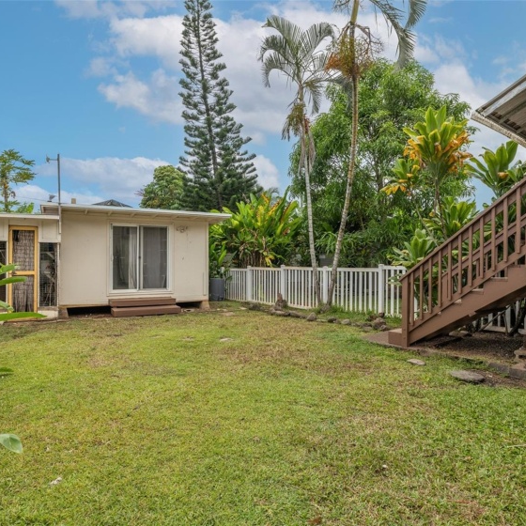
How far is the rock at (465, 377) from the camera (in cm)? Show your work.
Edge pixels: (449, 373), (485, 379)
Actual size: about 38.1 cm
Apparent size = sqrt((485 - 449)^2 + (379 - 373)^2) = 36 px
Focal length: about 390 px
Depth = focal length * actual size / apparent size = 390 * 38.1 / 36 = 412.8 cm
